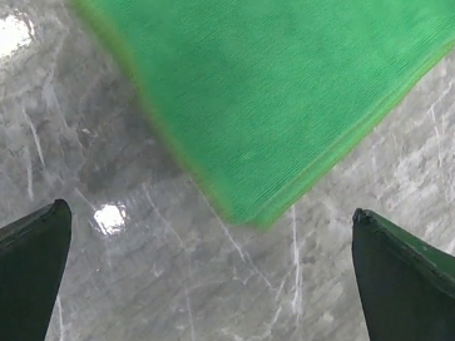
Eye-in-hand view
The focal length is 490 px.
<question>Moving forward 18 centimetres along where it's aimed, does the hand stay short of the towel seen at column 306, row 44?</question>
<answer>no</answer>
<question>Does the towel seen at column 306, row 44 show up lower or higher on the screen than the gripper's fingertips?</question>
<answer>higher</answer>
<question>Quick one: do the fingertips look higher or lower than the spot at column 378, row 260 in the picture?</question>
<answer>higher</answer>
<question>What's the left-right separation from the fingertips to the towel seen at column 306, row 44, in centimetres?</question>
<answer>4.4 centimetres to the right</answer>
